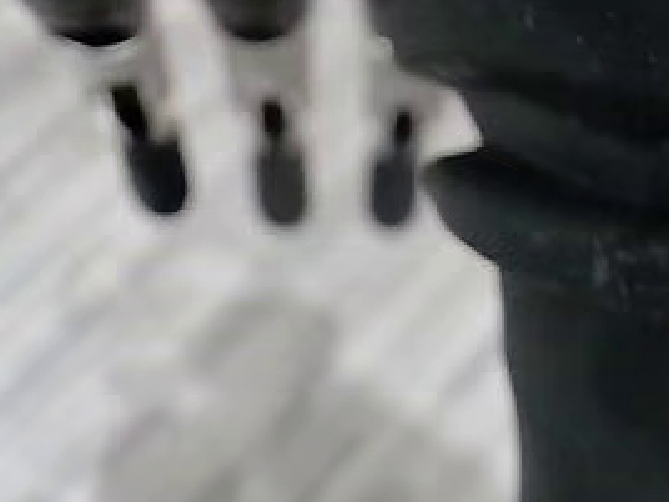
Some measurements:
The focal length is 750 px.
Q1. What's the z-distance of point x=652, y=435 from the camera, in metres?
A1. 0.063 m.

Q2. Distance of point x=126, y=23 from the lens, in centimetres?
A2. 10.3 cm.

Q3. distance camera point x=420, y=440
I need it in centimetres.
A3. 57.8 cm.

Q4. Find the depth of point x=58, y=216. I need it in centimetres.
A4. 58.3 cm.

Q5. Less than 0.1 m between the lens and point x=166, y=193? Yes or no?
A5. No.

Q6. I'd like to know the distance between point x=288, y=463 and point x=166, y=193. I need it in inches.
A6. 16.3 in.

